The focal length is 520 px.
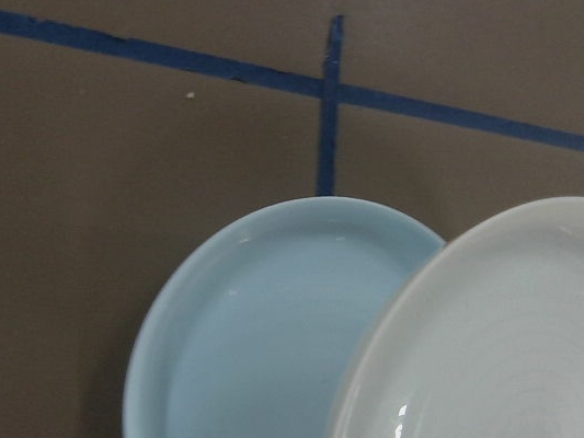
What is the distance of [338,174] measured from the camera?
0.814 feet

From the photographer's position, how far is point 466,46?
0.921 ft

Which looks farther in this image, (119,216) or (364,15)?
(364,15)

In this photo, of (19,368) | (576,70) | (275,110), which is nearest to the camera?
(19,368)

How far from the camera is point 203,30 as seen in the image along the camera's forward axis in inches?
9.14

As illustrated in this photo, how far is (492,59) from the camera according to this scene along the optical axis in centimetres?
28.6

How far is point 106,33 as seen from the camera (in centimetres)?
21.7

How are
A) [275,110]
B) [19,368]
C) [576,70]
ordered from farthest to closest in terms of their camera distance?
1. [576,70]
2. [275,110]
3. [19,368]

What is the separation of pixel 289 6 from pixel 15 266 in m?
0.167

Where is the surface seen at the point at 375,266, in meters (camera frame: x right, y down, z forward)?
(0.038, 0.022, 0.236)

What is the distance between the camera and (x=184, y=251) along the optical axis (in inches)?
8.64

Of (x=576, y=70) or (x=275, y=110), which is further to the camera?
(x=576, y=70)

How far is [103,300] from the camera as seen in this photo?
0.679 ft

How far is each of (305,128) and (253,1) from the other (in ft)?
0.205

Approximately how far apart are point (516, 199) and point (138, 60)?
0.209m

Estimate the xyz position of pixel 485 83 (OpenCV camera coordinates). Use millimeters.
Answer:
(105, -73, 285)

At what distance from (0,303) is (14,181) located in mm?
48

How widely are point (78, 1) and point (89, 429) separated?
0.573 feet

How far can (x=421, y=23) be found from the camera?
0.892 feet

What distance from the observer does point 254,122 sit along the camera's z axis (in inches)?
9.26

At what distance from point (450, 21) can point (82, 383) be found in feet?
0.822

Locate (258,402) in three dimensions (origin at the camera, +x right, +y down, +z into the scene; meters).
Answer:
(-0.014, 0.078, 0.215)
